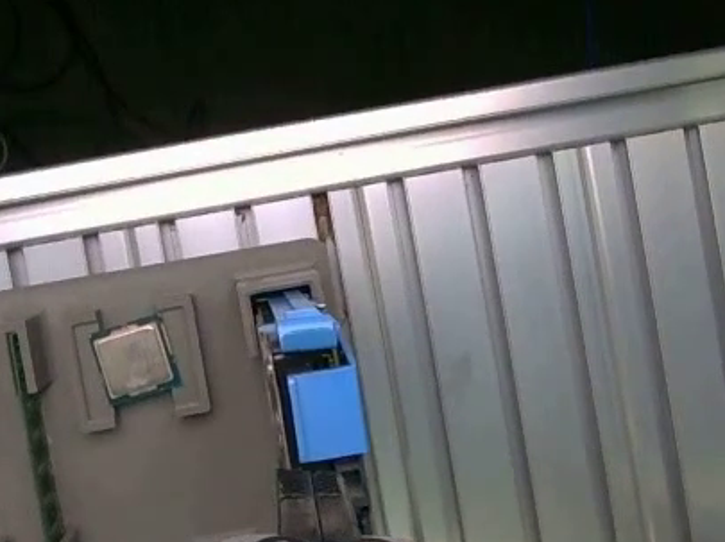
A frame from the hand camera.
### will need to grip the processor chip near x=133, y=355, how wide is it
[a] 1.5 cm
[b] 3.4 cm
[c] 2.3 cm
b

### From this vantage point, how far off is the processor chip near x=133, y=355?
[a] 22.2 cm
[b] 34.5 cm
b

